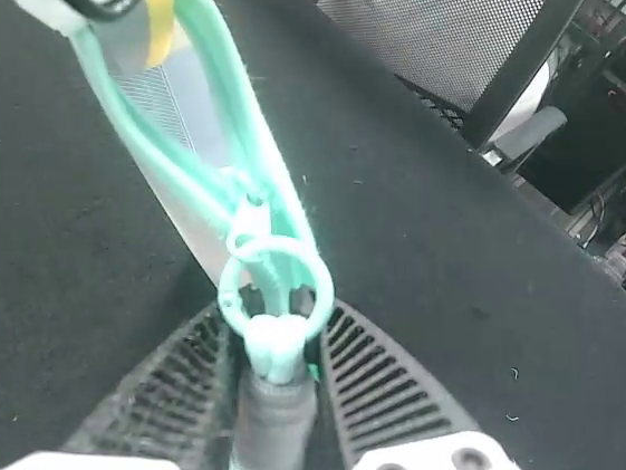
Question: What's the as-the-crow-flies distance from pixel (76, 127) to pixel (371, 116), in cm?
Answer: 25.5 centimetres

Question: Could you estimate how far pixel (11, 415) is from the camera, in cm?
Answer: Roughly 25.6 centimetres.

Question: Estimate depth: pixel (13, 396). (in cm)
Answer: Roughly 26.2 centimetres.

